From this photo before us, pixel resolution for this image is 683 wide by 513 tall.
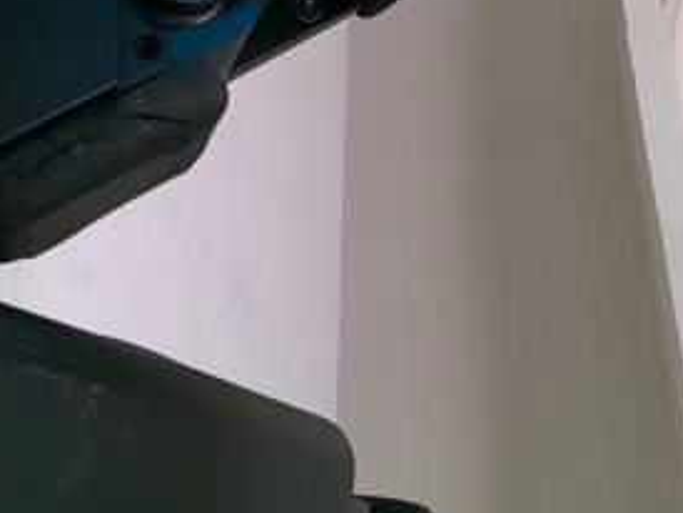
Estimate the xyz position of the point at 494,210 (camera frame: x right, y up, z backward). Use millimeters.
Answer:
(106, 33, -694)

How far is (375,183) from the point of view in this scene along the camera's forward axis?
2.409 ft

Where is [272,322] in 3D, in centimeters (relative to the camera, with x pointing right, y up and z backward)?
(-4.0, -3.7, -56.7)

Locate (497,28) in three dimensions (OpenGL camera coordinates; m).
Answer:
(0.120, 0.177, -0.756)

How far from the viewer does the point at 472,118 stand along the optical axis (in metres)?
0.730

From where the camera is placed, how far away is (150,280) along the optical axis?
418mm

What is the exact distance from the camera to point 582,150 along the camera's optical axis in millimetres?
690

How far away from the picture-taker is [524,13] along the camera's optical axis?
2.469 feet

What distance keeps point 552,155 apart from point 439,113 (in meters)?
0.094

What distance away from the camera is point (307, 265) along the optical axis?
646mm

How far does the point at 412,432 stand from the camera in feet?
2.114

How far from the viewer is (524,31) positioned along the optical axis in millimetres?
746

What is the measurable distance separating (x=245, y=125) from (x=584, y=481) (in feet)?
0.950

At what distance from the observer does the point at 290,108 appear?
0.634 m

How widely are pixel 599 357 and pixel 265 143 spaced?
0.813 ft
